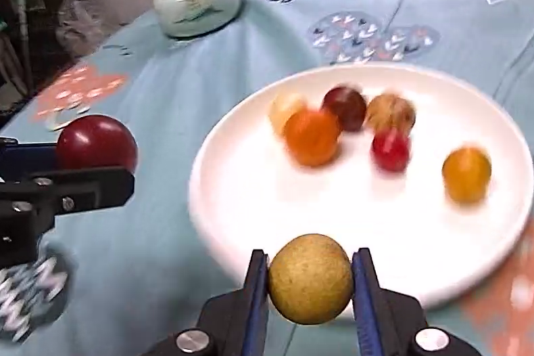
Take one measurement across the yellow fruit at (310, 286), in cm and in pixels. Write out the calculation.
True span ≈ 2.6 cm
Edge pixels: (310, 234), (310, 324)
Span in pixels = 324 - 234 = 90 px
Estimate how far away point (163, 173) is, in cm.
36.7
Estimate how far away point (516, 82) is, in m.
0.395
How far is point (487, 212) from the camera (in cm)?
27.6
